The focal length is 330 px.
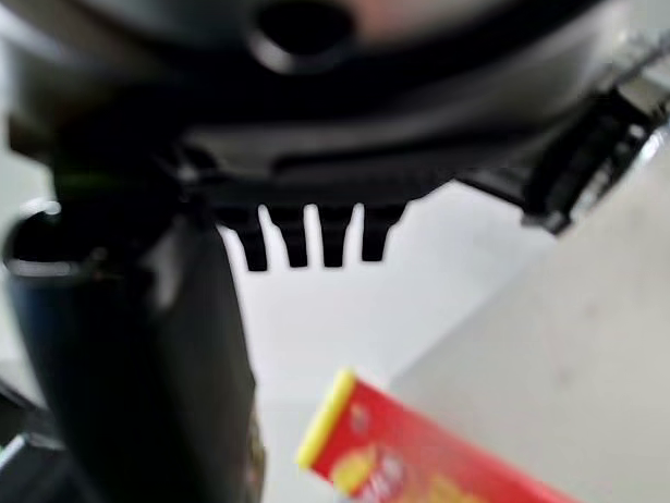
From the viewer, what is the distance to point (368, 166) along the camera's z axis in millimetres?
61

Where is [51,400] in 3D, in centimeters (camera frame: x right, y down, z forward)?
(-5.0, 2.6, 5.6)

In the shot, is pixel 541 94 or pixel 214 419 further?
pixel 214 419

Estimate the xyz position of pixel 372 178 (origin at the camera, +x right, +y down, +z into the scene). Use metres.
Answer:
(0.007, -0.014, 0.065)

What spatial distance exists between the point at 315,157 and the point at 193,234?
0.088ft

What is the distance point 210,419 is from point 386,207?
0.229ft

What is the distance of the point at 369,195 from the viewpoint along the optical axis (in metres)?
0.07

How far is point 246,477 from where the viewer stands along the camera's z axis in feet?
0.27

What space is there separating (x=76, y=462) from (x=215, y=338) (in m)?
0.03

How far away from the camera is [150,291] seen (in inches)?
2.15

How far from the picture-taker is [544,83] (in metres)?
0.05

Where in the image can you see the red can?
(422,473)

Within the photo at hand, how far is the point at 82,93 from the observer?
4.8 cm

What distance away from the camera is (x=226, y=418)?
0.07 meters

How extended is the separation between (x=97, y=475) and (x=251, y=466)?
3.6 cm

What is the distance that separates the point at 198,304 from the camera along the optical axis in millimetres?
64

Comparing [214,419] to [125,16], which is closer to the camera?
[125,16]
